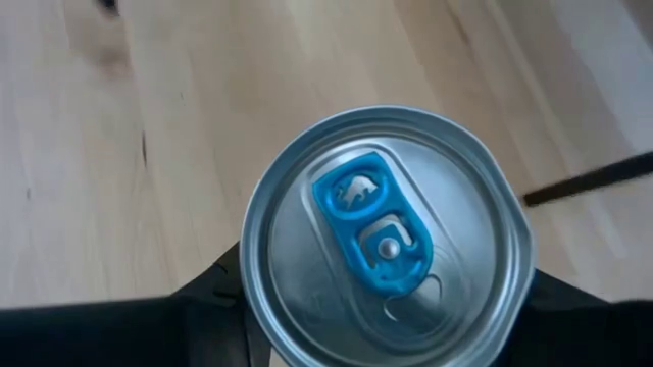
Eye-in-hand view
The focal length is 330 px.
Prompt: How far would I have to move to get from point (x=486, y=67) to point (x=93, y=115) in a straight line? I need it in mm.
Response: Approximately 324 mm.

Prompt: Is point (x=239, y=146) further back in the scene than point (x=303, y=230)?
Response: Yes.

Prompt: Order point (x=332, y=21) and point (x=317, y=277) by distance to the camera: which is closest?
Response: Point (x=317, y=277).

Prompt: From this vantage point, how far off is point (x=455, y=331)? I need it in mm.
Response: Approximately 61 mm.

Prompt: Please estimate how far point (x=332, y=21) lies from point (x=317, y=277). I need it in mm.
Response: Approximately 274 mm.

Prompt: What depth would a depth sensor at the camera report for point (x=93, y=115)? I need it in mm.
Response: Approximately 259 mm.

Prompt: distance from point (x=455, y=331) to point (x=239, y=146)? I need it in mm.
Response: Approximately 224 mm.

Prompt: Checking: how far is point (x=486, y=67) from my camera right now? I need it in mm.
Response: Approximately 284 mm.

